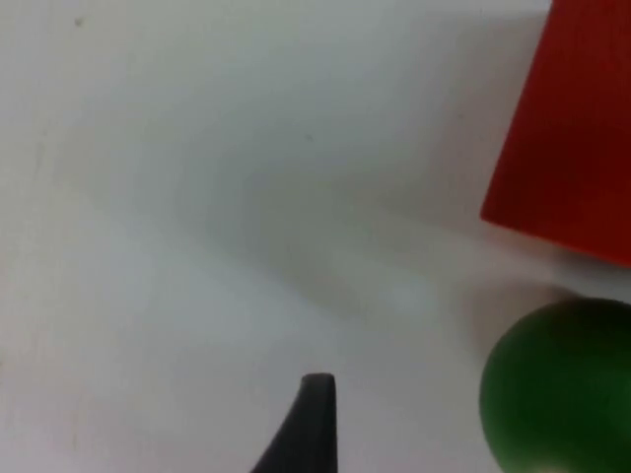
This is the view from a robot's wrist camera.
Which object lies further away from the lens, the surface at x=586, y=151 or the surface at x=337, y=141?
(A) the surface at x=586, y=151 (B) the surface at x=337, y=141
Answer: B
Between the surface at x=424, y=420 and the surface at x=13, y=436, how much farther out is the latter?
(A) 87 millimeters (B) 13 millimeters (C) 25 millimeters (D) 46 millimeters
Answer: D
Depth to the surface at x=195, y=139, please.
(A) 176 millimeters (B) 63 millimeters (C) 106 millimeters
Answer: A
How far does the surface at x=253, y=92 lie from the point of view of this shot?
(A) 57 millimeters (B) 170 millimeters (C) 98 millimeters (D) 33 millimeters
Answer: B
the depth at the surface at x=226, y=52?
(A) 172 millimeters (B) 103 millimeters (C) 62 millimeters
Answer: A
How much distance lies between the surface at x=195, y=139 and the surface at x=586, y=151, point to point?
(A) 37 millimeters (B) 21 millimeters (C) 64 millimeters (D) 111 millimeters
Answer: D
How far are the surface at x=13, y=436 and the surface at x=253, y=92 from each other?
(A) 65 millimeters (B) 141 millimeters
Answer: B
